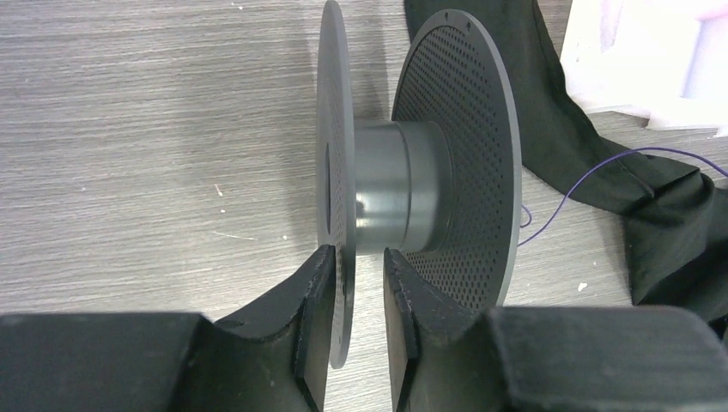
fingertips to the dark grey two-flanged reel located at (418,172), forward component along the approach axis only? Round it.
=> 2 inches
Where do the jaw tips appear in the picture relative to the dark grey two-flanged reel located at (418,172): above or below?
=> Below
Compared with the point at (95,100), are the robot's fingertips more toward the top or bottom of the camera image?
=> Bottom
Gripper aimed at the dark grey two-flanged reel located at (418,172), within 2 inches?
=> Yes
